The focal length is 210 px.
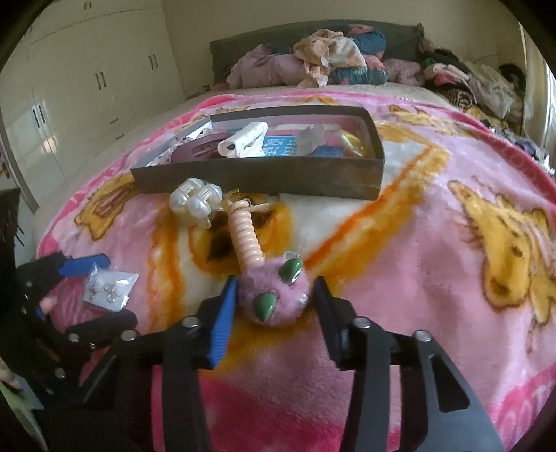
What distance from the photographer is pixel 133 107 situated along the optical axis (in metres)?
1.76

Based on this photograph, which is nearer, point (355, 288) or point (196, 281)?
point (355, 288)

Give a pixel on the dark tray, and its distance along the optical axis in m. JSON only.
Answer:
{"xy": [257, 181], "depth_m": 0.192}

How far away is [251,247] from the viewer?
5.47 inches

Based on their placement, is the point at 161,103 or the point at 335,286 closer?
the point at 335,286

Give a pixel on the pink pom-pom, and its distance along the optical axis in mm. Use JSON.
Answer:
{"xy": [275, 296], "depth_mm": 99}

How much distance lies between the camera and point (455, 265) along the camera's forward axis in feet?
0.34

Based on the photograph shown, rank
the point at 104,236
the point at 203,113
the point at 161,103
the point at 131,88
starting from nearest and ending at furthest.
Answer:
the point at 104,236
the point at 203,113
the point at 131,88
the point at 161,103

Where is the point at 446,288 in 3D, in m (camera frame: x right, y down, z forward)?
(0.105, 0.037, 0.097)

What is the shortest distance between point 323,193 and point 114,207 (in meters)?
0.28

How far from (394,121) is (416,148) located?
0.14 metres

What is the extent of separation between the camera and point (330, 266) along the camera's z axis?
0.13m

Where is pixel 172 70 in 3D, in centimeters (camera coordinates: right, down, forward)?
(-139.9, -213.7, 204.1)

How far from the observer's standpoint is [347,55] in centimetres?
80.3

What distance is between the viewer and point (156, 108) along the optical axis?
206.1cm

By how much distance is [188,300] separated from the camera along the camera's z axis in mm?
133

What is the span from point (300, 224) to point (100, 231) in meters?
0.25

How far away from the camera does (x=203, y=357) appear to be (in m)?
0.06

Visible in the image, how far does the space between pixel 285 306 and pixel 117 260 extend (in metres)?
0.18
